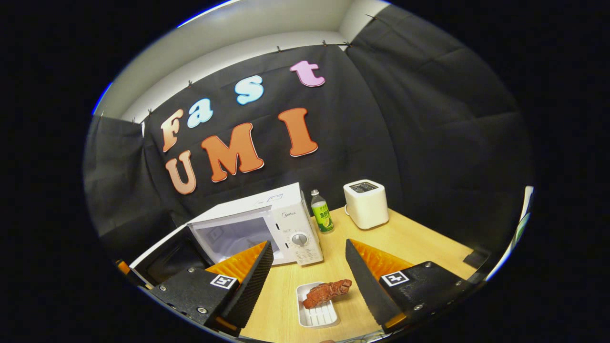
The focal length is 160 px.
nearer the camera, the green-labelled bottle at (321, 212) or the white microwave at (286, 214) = the white microwave
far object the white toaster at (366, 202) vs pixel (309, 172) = pixel (309, 172)
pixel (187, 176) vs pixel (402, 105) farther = pixel (187, 176)
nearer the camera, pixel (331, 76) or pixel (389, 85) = pixel (389, 85)
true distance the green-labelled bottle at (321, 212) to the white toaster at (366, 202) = 17 centimeters
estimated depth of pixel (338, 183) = 83 centimeters
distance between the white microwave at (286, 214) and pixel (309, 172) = 48 centimeters
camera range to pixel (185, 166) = 79 centimeters
